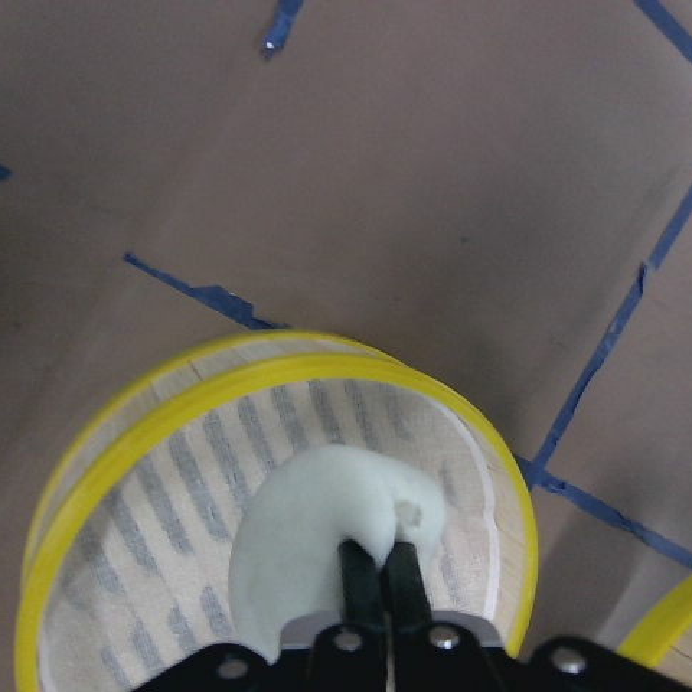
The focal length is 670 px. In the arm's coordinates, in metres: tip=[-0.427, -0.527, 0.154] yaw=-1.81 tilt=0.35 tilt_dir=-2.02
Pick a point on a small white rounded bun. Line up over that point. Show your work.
Small white rounded bun: pixel (338, 493)
Spot straight below the gripper: (278, 468)
Error right in the image ≈ -0.002 m
Error up in the image ≈ 0.017 m (measured in the arm's xy plane; from this camera angle, the point appears below the landing spot)
Image right, in the arm's axes = (cos(yaw), sin(yaw)) = (cos(-1.81), sin(-1.81)) = (-0.237, -0.972)
Image up, in the arm's axes = (-sin(yaw), cos(yaw)) = (0.972, -0.237)
Move = error right × image right + error up × image up = -0.002 × (-0.237, -0.972) + 0.017 × (0.972, -0.237) = (0.017, -0.002) m
New position = tip + move = (-0.427, -0.527) + (0.017, -0.002) = (-0.410, -0.529) m
Distance to move = √(0.017² + (-0.002)²) = 0.017 m
Lined up to begin with (within 0.02 m)? 0.017 < 0.02, so yes
